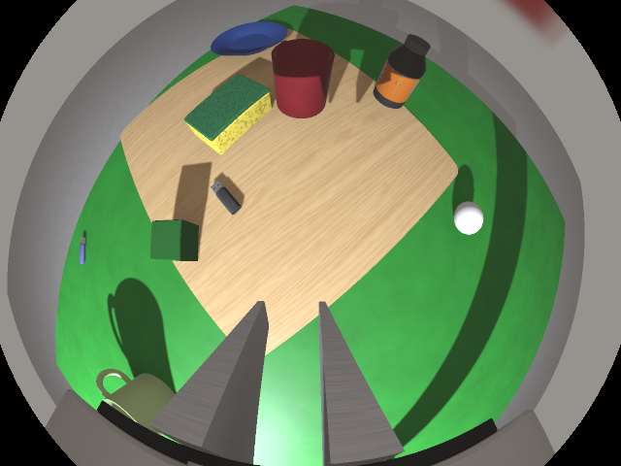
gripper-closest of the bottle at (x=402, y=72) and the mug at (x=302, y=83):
mug
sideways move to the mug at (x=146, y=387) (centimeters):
left by 20.4
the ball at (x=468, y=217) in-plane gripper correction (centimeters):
right by 20.0 and up by 1.9
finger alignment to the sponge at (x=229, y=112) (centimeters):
left by 8.1 and up by 13.0
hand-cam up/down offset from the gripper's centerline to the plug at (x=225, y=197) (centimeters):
up by 3.4
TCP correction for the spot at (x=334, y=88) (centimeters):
right by 4.4 and up by 18.0
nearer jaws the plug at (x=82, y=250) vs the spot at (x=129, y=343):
spot at (x=129, y=343)
